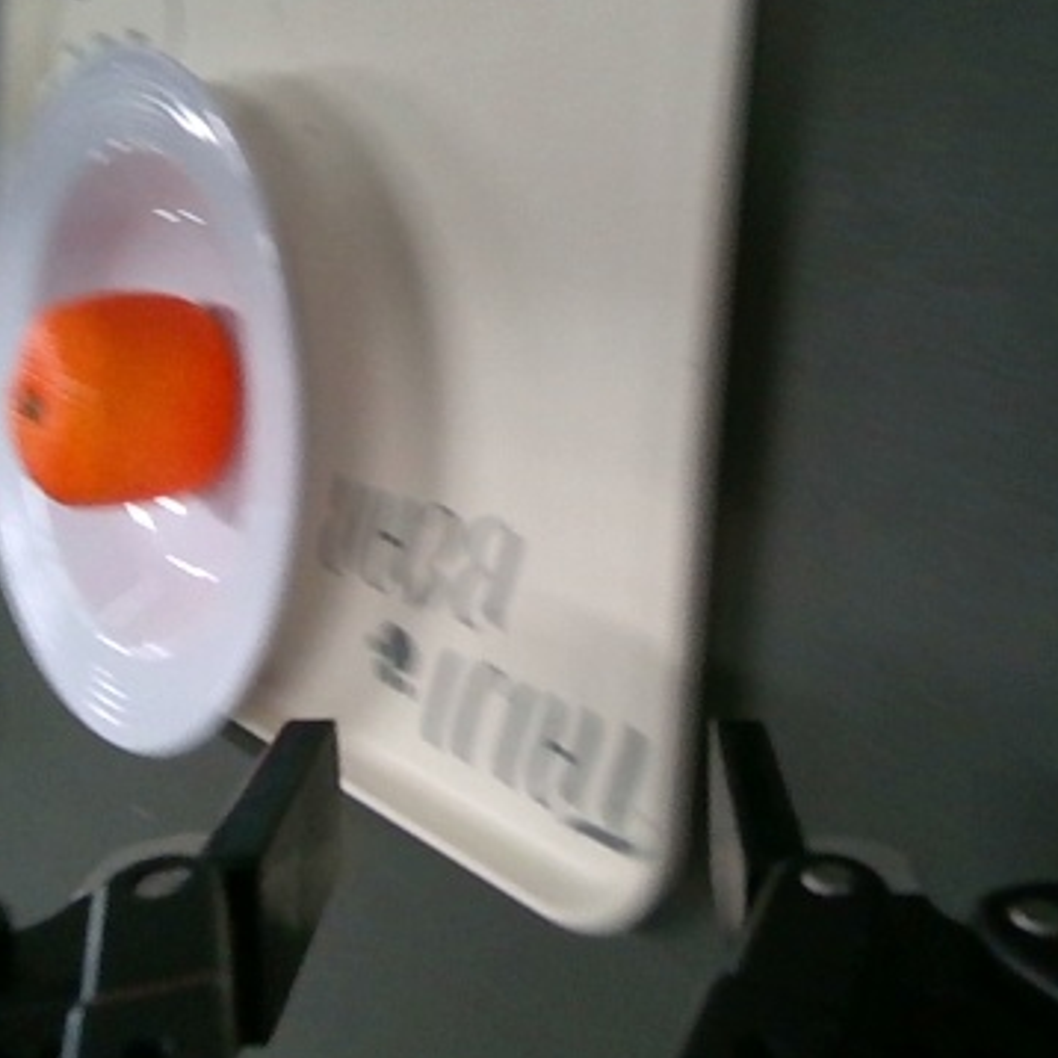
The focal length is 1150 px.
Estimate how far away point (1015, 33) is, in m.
0.193
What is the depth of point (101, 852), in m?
0.461
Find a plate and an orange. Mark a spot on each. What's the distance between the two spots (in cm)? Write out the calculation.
Plate: pixel (146, 601), depth ≈ 38.2 cm
Orange: pixel (128, 379), depth ≈ 33.4 cm
Gap across the image ≈ 7.5 cm
Depth gap = 38.2 - 33.4 = 4.8 cm
Distance = sqrt(gap across the image^2 + depth gap^2) = sqrt(7.5^2 + 4.8^2) = 8.9 cm
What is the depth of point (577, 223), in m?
0.262
